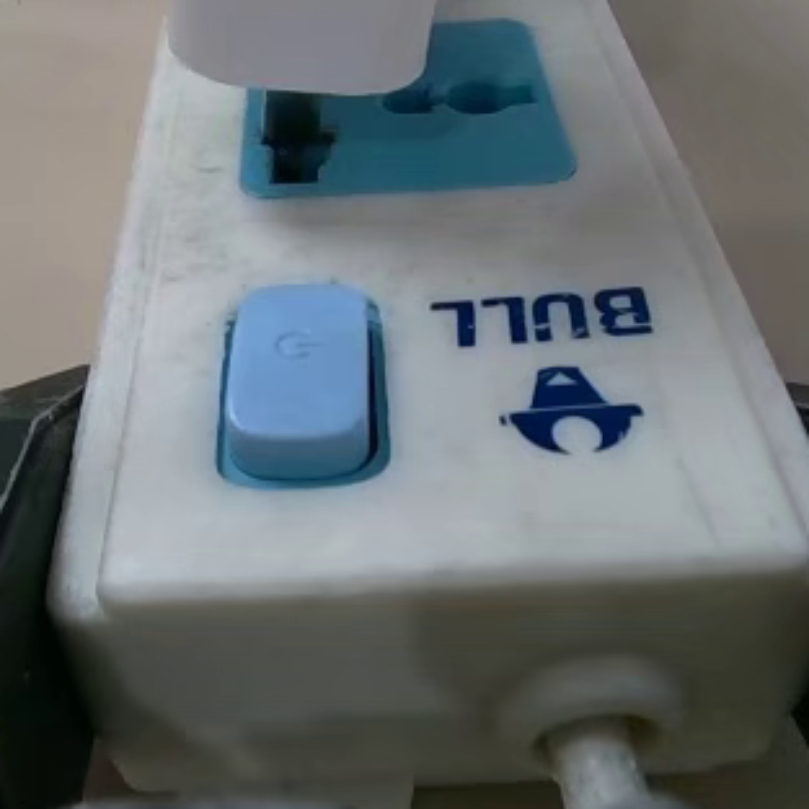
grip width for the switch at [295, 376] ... 0.010 m
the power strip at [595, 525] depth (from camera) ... 0.067 m
